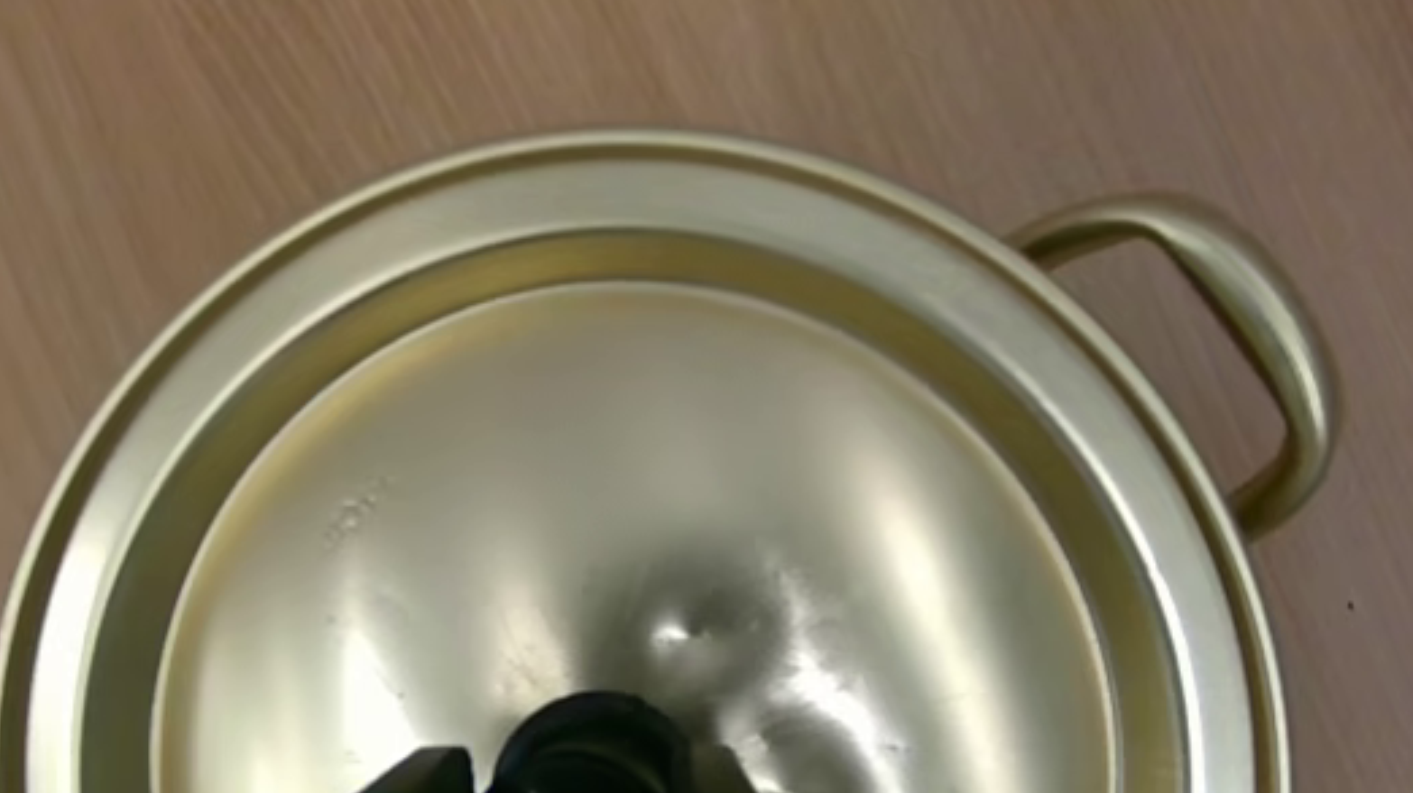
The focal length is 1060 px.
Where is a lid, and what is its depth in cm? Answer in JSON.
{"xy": [702, 426], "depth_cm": 15.7}
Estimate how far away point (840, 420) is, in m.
0.156
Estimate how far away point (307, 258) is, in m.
0.149
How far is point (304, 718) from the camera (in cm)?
15.7
